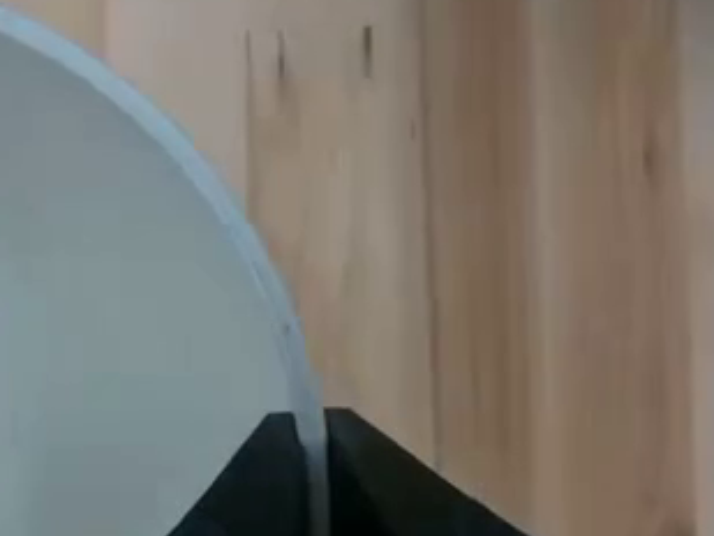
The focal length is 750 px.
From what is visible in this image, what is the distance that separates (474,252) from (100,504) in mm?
137

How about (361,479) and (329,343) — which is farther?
(329,343)

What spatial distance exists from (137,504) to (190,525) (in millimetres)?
79

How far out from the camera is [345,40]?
0.237 meters

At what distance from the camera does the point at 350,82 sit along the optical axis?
23.6 cm

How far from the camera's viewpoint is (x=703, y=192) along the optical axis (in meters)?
0.244

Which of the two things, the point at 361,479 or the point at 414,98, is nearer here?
the point at 361,479

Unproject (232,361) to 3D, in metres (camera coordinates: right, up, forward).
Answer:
(-0.021, -0.015, 0.120)

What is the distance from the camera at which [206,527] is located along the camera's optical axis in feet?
0.218

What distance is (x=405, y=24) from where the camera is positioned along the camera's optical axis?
0.239m

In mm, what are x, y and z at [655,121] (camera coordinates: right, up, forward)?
(88, 44, 244)

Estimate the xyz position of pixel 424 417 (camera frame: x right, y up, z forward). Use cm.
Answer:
(1.9, -4.5, 22.9)

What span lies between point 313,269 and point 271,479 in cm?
15.2

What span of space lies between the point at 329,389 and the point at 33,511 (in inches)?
4.07

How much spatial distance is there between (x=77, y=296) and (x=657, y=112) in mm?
186

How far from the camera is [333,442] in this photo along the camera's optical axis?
0.092 m

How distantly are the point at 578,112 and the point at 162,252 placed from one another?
16.2cm

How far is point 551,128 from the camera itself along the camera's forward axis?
241mm

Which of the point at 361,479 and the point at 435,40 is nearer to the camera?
the point at 361,479

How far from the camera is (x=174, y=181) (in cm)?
11.1

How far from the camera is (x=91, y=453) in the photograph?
0.461 ft
